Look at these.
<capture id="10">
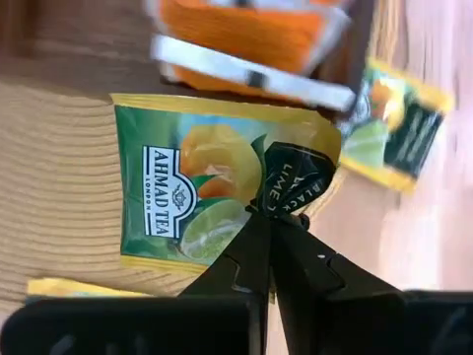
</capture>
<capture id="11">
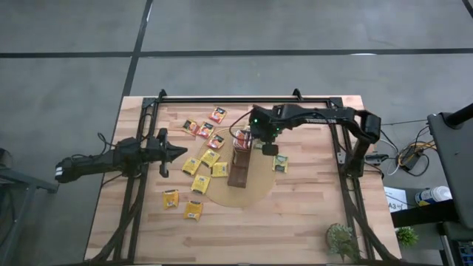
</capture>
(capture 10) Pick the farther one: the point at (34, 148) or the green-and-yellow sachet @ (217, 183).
the point at (34, 148)

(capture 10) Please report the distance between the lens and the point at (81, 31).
17.2 cm

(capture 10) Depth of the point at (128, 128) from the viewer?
10.4 cm

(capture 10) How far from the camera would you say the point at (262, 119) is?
10.1 cm

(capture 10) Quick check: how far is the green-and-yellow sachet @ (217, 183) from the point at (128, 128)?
3.3 cm

